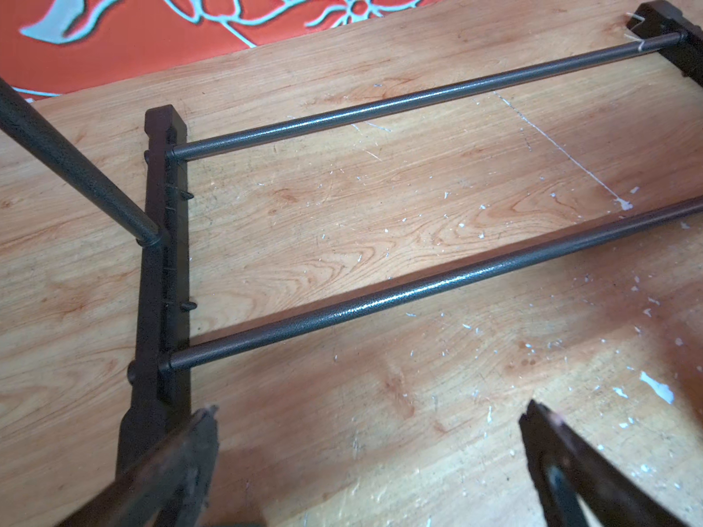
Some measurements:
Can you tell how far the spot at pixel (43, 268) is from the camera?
Around 0.255 meters

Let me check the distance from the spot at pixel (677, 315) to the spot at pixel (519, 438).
Around 0.145 meters

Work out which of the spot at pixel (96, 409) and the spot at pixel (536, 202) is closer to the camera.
The spot at pixel (96, 409)

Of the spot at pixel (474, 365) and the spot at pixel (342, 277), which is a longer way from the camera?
The spot at pixel (342, 277)

